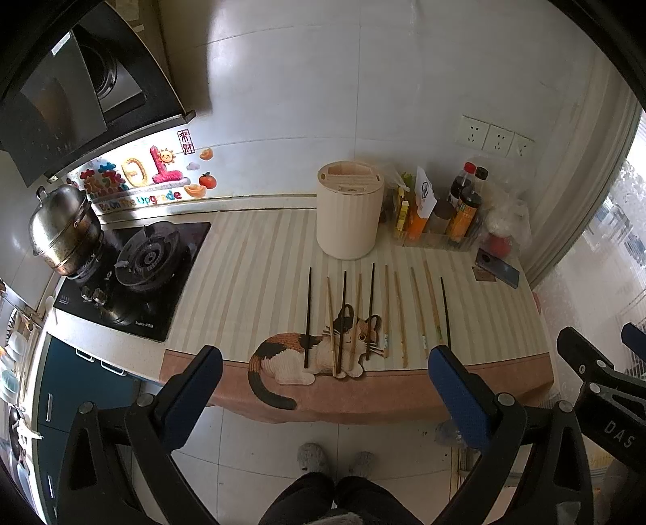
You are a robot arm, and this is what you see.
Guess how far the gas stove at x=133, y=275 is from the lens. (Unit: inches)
Maybe 19.3 in.
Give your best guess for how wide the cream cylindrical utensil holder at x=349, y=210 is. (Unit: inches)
Probably around 5.0 in.
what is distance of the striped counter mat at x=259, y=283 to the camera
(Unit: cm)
Its depth is about 51.6 cm.
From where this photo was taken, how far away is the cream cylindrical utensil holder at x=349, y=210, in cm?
Around 43.8 cm.
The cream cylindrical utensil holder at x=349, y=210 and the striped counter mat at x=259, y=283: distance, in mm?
The distance is about 245 mm.
